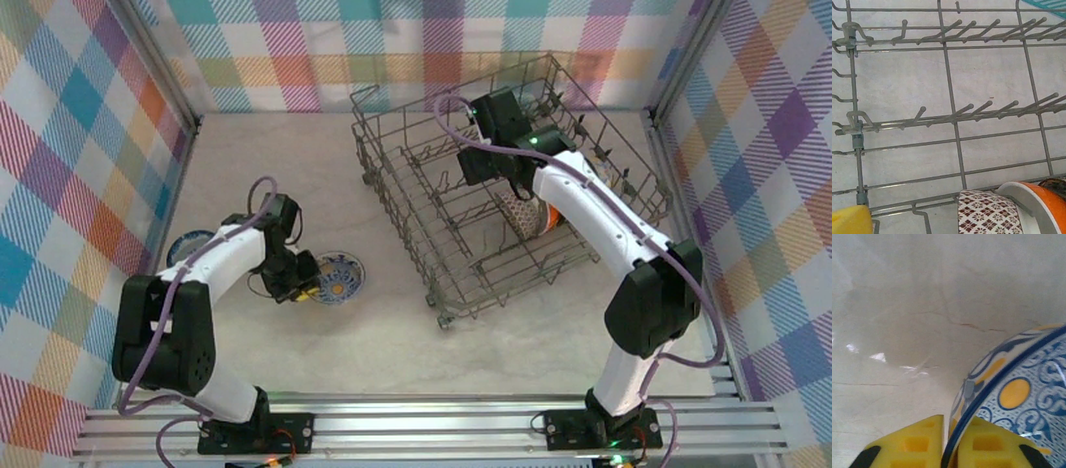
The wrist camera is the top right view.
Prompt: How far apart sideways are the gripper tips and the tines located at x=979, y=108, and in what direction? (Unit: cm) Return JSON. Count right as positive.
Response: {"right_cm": 1.0}

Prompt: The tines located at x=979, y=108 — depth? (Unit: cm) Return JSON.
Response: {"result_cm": 32.3}

